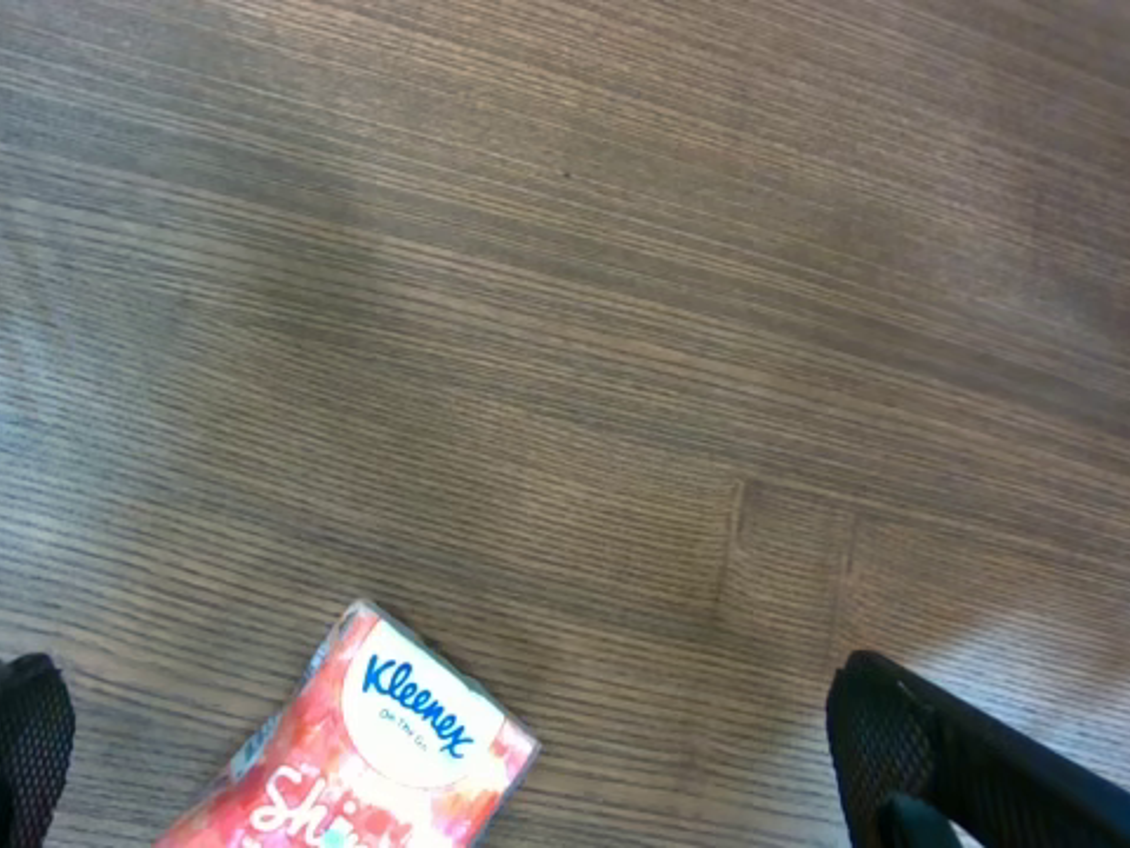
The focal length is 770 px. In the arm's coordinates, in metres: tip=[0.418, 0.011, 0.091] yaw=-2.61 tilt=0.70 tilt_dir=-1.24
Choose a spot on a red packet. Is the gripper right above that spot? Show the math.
Red packet: at (387, 764)
Going straight down, the gripper lands at: (391, 656)
Error right in the picture ≈ 0.000 m
Error up in the picture ≈ -0.022 m
Picture right, in the arm's axes = (cos(yaw), sin(yaw)) = (cos(-2.61), sin(-2.61)) = (-0.862, -0.507)
Picture up, in the arm's axes = (-sin(yaw), cos(yaw)) = (0.507, -0.862)
Move = error right * picture right + error up * picture up = 0.000 * (-0.862, -0.507) + (-0.022) * (0.507, -0.862) = (-0.011, 0.019) m
New position = tip + move = (0.418, 0.011) + (-0.011, 0.019) = (0.407, 0.030) m
Length of the move = sqrt((-0.011)^2 + 0.019^2) = 0.022 m
Lined up (within 0.02 m)? 0.022 >= 0.02, so no
